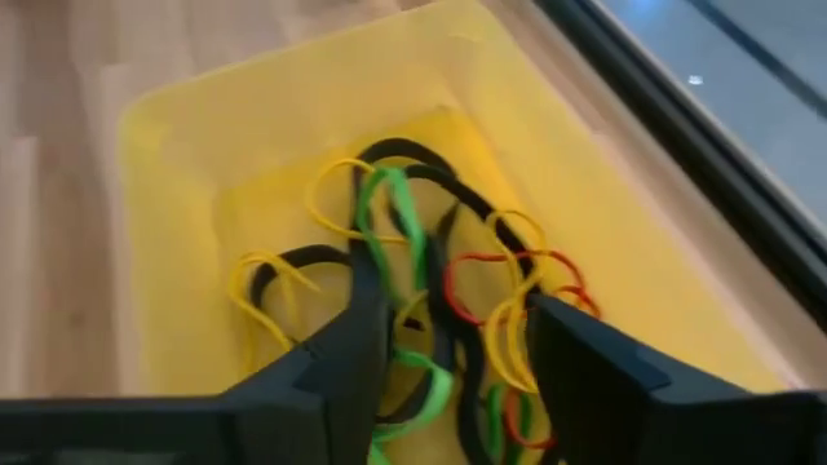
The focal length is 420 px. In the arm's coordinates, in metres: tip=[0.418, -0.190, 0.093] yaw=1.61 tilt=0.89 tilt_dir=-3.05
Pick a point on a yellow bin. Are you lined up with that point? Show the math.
Yellow bin: at (423, 76)
Going straight down, the gripper lands at: (461, 372)
Gap right in the picture: about -0.016 m
Gap up in the picture: about 0.163 m
Picture right, in the arm's axes = (cos(yaw), sin(yaw)) = (cos(1.61), sin(1.61)) = (-0.039, 0.999)
Picture up, in the arm's axes = (-sin(yaw), cos(yaw)) = (-0.999, -0.039)
Move = gap right * picture right + gap up * picture up = -0.016 * (-0.039, 0.999) + 0.163 * (-0.999, -0.039) = (-0.162, -0.022) m
Goal = tip + move = (0.418, -0.190) + (-0.162, -0.022) = (0.256, -0.212) m
Length of the move = sqrt((-0.162)^2 + (-0.022)^2) = 0.163 m
Lined up (within 0.02 m)? 0.163 >= 0.02, so no
